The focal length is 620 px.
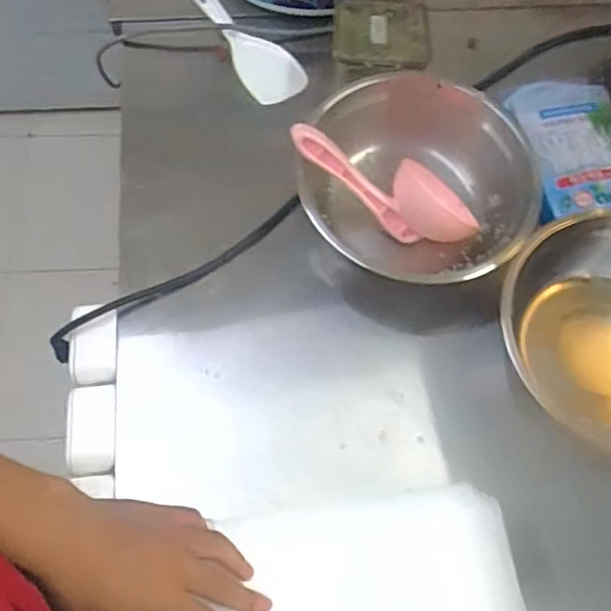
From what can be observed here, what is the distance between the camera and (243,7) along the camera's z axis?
743 millimetres

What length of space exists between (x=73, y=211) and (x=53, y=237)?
0.110m

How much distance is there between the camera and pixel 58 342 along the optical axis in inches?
23.51

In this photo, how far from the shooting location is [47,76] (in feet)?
4.944

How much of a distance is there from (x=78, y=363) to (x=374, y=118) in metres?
0.389

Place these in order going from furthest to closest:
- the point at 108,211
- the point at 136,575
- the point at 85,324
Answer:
the point at 108,211
the point at 85,324
the point at 136,575

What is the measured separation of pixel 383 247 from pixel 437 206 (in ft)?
0.250

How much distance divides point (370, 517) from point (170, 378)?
0.222 metres

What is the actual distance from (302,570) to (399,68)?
0.498 m

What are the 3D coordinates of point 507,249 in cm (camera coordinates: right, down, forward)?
(18.6, -5.2, 57.5)

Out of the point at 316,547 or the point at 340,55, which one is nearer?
the point at 316,547

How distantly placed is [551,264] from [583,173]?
105 mm

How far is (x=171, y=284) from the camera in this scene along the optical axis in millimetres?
613

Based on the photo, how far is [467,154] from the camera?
66.8cm

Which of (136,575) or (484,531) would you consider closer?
(136,575)

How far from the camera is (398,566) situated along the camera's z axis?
1.753 ft

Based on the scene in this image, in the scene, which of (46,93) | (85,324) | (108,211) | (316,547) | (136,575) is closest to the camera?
(136,575)

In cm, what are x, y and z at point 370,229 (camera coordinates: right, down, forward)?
(6.8, -8.1, 65.9)

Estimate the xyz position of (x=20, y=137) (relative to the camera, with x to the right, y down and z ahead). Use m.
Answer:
(-0.748, -0.440, 1.640)

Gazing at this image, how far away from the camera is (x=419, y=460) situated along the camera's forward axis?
0.566 meters

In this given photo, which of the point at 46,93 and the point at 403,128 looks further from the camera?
the point at 46,93

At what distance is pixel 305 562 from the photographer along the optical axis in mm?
532

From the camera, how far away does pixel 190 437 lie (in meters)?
0.572
